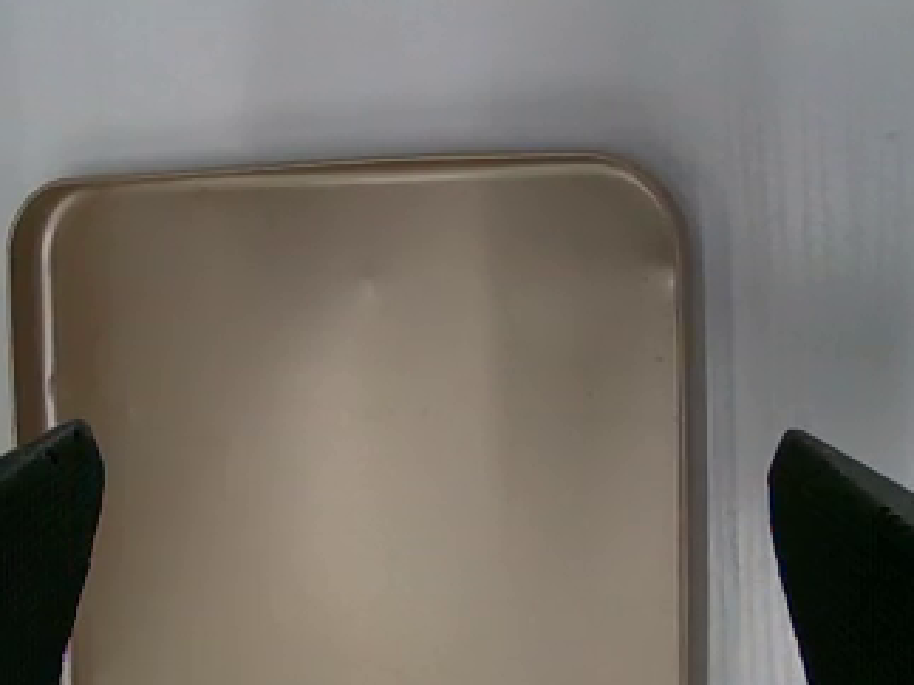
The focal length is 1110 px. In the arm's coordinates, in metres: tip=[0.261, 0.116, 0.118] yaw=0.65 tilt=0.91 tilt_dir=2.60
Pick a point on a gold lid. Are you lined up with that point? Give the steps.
Gold lid: at (363, 493)
Where the gripper would land if it went straight down: (643, 382)
Error right in the picture: about -0.071 m
Error up in the picture: about -0.032 m
Picture right, in the arm's axes = (cos(yaw), sin(yaw)) = (cos(0.65), sin(0.65)) = (0.796, 0.605)
Picture up, in the arm's axes = (-sin(yaw), cos(yaw)) = (-0.605, 0.796)
Move = error right * picture right + error up * picture up = -0.071 * (0.796, 0.605) + (-0.032) * (-0.605, 0.796) = (-0.037, -0.068) m
Goal = tip + move = (0.261, 0.116) + (-0.037, -0.068) = (0.224, 0.048) m
Length of the move = sqrt((-0.037)^2 + (-0.068)^2) = 0.077 m
Lined up (within 0.02 m)? 0.077 >= 0.02, so no
